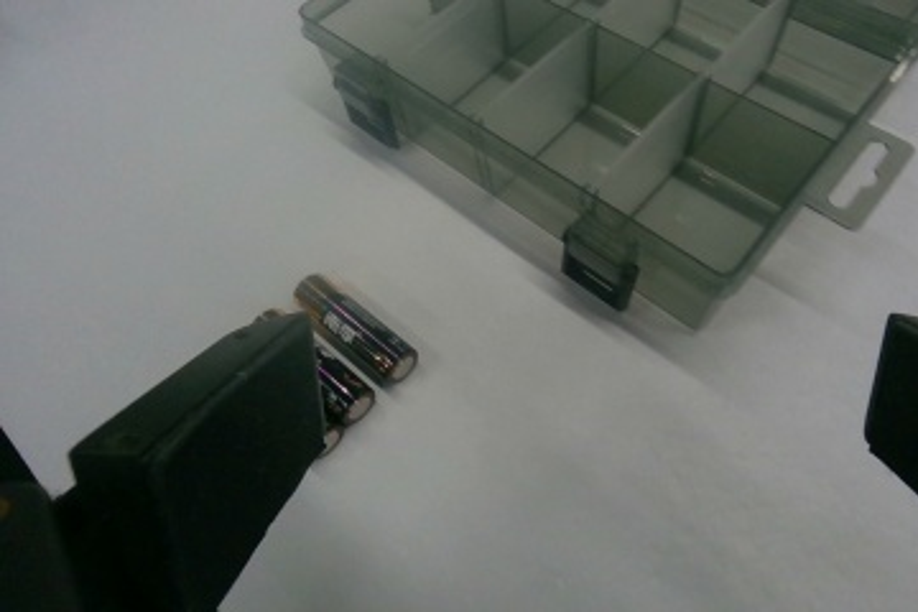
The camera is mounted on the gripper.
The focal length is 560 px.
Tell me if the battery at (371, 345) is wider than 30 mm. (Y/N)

N

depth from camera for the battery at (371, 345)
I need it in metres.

0.182 m

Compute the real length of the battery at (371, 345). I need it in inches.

2.0 in

